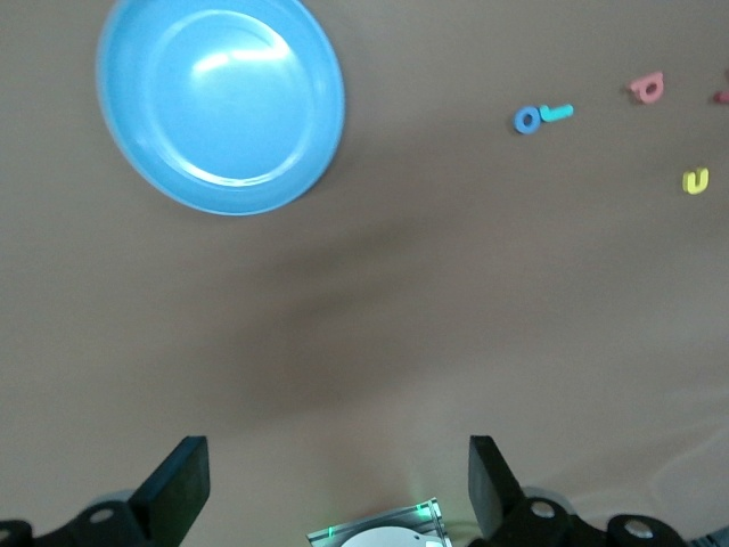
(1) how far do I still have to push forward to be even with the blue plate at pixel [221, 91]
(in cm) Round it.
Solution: 24 centimetres
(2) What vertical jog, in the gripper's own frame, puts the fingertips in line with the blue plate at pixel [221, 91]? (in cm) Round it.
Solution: 21 centimetres up
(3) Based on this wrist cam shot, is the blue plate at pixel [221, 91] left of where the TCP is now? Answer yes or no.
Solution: yes
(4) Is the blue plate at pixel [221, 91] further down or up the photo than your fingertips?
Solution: up
